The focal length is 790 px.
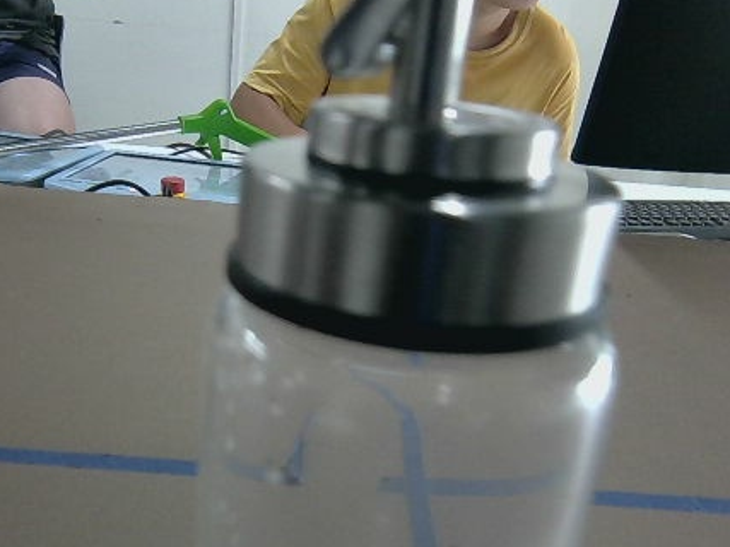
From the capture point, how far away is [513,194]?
99 millimetres

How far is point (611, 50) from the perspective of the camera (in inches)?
30.23

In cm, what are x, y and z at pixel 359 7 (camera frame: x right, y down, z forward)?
(-0.1, -3.3, 10.2)

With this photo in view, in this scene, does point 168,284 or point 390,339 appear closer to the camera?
point 390,339

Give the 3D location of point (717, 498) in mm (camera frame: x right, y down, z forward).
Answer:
(148, 95, 342)

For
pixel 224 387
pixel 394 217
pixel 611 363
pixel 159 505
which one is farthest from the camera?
pixel 611 363

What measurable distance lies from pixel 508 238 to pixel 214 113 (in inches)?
41.00

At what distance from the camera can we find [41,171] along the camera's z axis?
3.277ft

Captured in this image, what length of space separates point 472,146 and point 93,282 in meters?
0.43

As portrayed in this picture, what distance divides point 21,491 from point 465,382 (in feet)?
0.76

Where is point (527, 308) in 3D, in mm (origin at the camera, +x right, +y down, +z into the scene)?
(20, 4, 100)

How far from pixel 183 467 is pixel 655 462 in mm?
210

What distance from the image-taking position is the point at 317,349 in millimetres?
114

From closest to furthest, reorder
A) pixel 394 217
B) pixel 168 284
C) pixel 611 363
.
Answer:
pixel 394 217 < pixel 611 363 < pixel 168 284

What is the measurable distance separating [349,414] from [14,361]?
315mm

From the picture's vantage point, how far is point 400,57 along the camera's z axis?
10.4 cm

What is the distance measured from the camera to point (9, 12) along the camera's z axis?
1591 millimetres

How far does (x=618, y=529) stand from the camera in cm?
31.4

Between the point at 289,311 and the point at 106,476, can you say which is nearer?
the point at 289,311

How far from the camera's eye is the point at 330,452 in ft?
0.40

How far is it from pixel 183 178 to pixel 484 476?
2.834 feet

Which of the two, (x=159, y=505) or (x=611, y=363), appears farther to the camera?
(x=611, y=363)

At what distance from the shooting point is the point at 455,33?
102 millimetres
